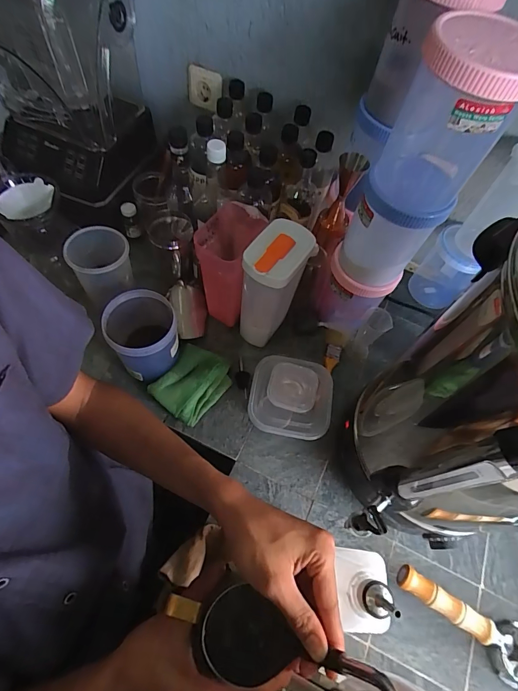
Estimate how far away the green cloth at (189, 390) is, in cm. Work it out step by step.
Endpoints: (217, 355), (167, 411)
Actual size ≈ 14.3 cm
Apparent size = √((217 - 167)² + (411 - 355)²) = 75 px
Focal length ≈ 360 px
Distance from the camera = focal length · actual size / apparent size = 360 · 14.3 / 75 = 68.6 cm
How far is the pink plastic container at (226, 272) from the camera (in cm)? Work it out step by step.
Endpoints: (244, 204), (209, 315)
Actual size ≈ 22.0 cm
Apparent size = √((244 - 209)² + (315 - 204)²) = 116 px
Distance from the camera = focal length · actual size / apparent size = 360 · 22.0 / 116 = 68.3 cm
